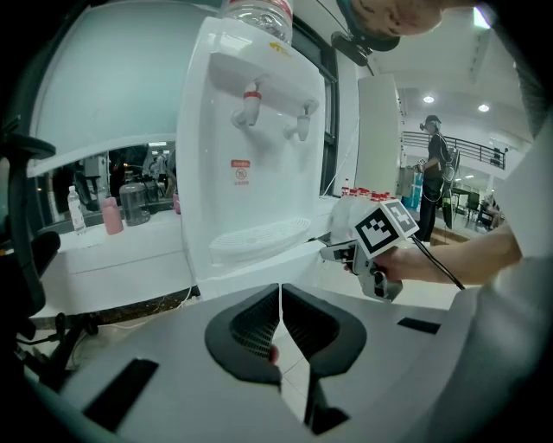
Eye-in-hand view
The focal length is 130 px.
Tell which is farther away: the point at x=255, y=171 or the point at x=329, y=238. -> point at x=329, y=238
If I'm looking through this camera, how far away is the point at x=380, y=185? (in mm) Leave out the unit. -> 1094
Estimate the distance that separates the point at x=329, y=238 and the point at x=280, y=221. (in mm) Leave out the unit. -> 1002
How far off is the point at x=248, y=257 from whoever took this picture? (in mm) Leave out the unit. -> 212
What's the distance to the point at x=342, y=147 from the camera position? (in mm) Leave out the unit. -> 1276
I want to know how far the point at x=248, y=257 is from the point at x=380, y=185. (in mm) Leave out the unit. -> 1462
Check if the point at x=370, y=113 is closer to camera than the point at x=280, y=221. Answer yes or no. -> no
